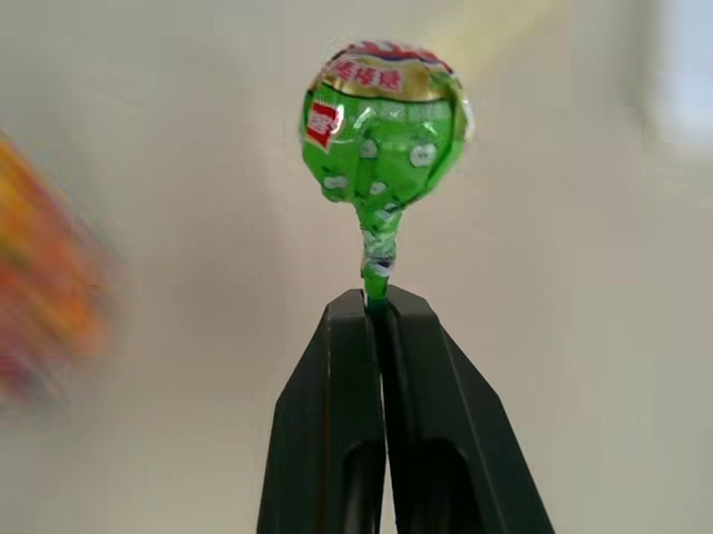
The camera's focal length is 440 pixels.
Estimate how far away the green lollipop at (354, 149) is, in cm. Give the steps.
Real size ≈ 2.8 cm
Edge pixels: (299, 119), (430, 191)
Size in the image = √((430 − 299)² + (191 − 119)²) = 149 px
Distance from the camera = focal length × real size ÷ size in the image = 440 × 2.8 ÷ 149 = 8.3 cm
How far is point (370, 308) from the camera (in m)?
0.085
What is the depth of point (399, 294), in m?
0.086
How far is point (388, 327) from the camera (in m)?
0.076
